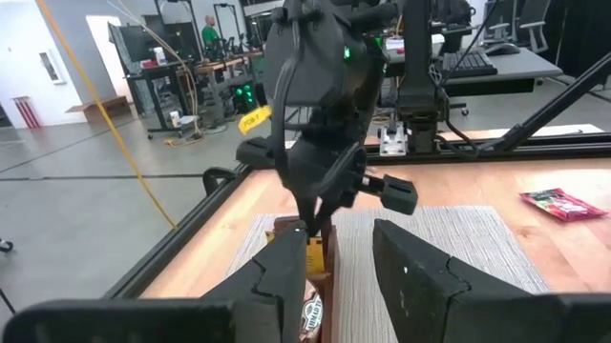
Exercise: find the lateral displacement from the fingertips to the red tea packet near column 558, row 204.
Right 32.8 centimeters
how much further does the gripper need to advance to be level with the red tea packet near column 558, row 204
28.0 centimeters
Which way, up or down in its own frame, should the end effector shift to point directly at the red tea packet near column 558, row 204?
Down
